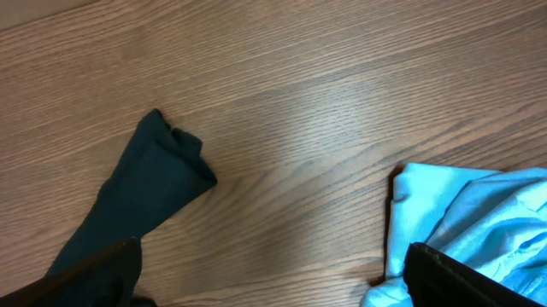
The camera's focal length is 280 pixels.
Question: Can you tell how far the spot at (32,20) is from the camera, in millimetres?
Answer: 341 millimetres.

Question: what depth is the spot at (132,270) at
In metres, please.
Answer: 0.090 metres.

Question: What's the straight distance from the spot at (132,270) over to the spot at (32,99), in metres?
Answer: 0.373 metres.

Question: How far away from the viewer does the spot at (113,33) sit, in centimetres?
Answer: 33.6 centimetres.

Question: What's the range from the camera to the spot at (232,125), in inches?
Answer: 12.9 inches.

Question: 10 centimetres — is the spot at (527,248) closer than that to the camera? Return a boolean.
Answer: False

